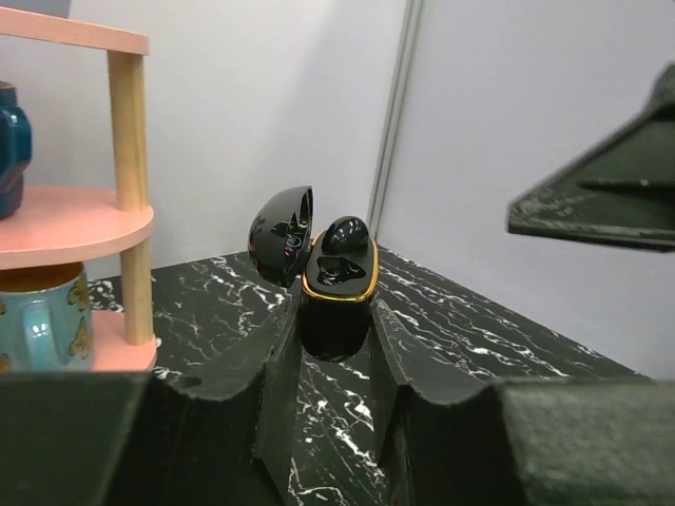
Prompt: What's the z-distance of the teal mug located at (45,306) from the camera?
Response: It's 36 centimeters away.

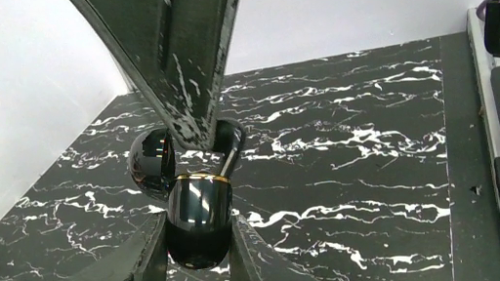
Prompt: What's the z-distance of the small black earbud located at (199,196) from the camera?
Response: It's 12 centimeters away.

